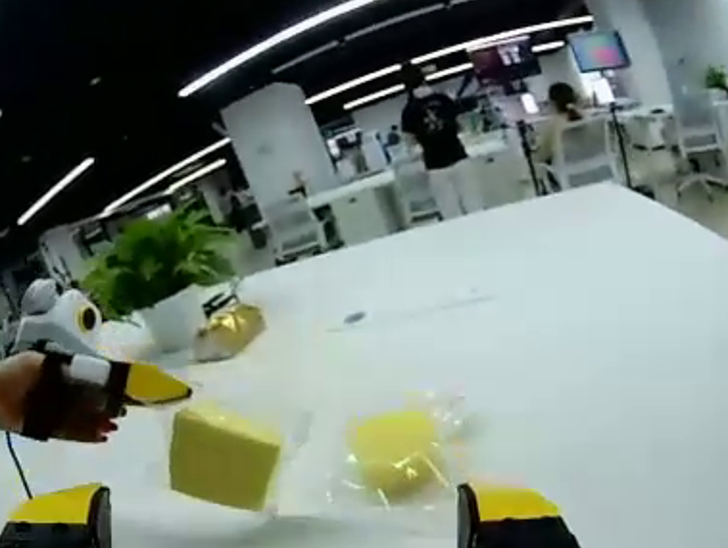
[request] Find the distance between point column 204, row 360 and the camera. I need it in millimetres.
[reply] 757 millimetres.
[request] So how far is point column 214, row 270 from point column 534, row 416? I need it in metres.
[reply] 0.78 metres.
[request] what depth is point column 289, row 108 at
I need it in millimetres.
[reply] 5343 millimetres.
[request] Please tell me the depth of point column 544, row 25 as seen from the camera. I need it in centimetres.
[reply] 504 centimetres.
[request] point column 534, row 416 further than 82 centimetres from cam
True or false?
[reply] False.
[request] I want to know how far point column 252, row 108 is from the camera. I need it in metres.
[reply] 5.21 metres.
